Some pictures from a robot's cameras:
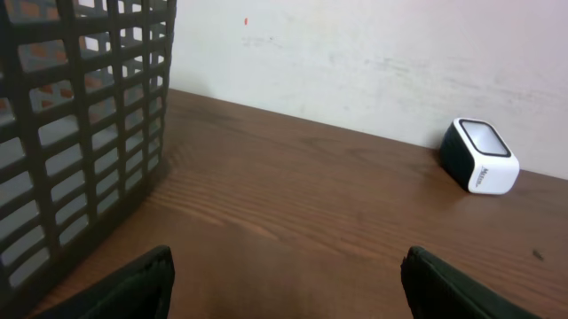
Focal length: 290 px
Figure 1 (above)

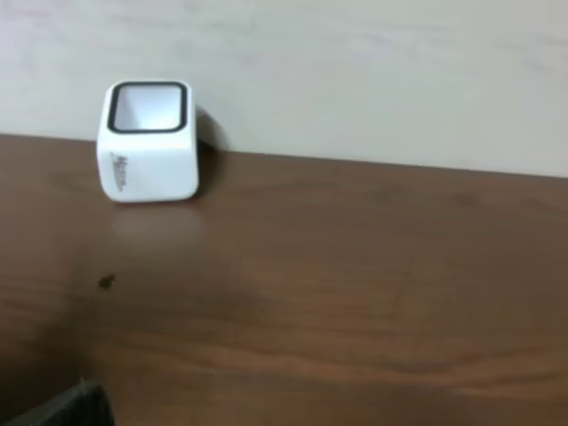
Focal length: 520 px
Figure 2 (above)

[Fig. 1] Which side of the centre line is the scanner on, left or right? Right.
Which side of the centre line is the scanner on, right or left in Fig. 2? Left.
